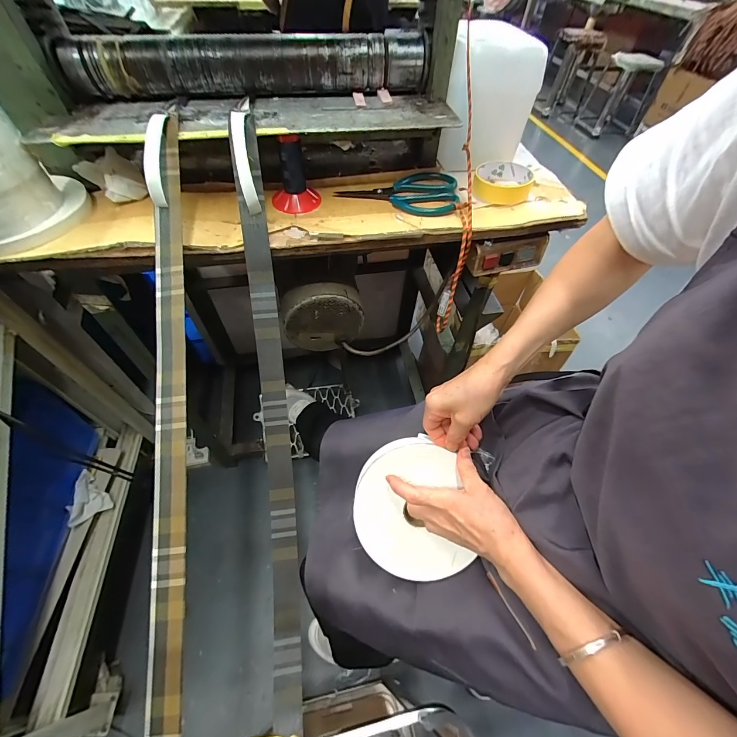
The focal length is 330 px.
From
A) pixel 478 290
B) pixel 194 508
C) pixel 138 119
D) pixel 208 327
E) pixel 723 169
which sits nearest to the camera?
pixel 723 169

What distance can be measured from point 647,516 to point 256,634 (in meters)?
0.973

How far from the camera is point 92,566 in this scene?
683mm

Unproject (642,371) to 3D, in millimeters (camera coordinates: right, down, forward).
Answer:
(169, 2, 201)

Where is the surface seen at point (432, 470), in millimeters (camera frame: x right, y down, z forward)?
(75, 120, 385)

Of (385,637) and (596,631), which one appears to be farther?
(385,637)

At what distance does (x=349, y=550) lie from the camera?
18.65 inches

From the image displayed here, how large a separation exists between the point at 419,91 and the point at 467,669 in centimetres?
71.0

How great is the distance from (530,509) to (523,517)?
0.010 meters

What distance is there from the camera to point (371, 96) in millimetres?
460

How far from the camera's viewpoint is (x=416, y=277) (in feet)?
3.352

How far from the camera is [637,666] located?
22.9 cm

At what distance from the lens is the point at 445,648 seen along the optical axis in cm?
34.2

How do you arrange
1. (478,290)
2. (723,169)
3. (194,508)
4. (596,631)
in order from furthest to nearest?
(194,508) → (478,290) → (596,631) → (723,169)

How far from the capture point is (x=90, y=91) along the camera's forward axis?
1.355ft

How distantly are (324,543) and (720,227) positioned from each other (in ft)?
1.775

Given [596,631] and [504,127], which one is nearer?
[596,631]

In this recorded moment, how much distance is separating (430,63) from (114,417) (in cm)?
94.8

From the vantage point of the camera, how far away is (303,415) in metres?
0.934

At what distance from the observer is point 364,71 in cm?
43.0

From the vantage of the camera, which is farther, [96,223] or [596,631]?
[96,223]

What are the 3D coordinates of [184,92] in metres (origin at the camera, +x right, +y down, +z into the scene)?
(-0.240, -0.360, 0.426)

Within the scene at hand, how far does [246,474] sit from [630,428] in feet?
3.452
